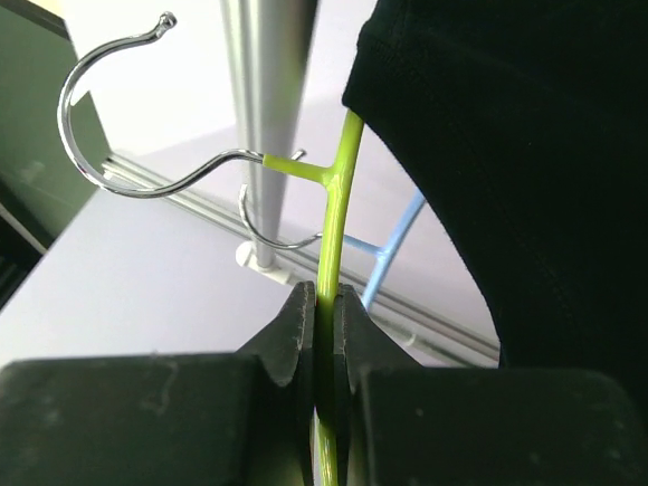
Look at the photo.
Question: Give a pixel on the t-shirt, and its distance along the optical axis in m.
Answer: (535, 145), 0.14 metres

